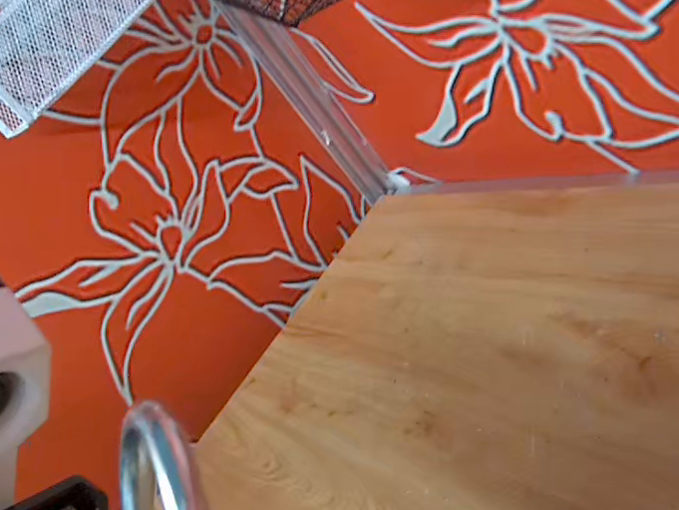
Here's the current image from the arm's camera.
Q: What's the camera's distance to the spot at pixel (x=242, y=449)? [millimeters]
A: Approximately 674 mm.
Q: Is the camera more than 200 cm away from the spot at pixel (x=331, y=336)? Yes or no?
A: no
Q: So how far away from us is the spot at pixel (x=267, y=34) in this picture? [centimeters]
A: 79.1 cm, roughly.
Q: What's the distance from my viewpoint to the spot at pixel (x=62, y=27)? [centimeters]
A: Maybe 54.8 cm.
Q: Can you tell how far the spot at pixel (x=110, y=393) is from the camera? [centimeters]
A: The camera is 73.5 cm from the spot at pixel (x=110, y=393).
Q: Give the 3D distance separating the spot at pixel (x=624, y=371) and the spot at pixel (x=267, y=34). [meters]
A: About 0.533 m apart.
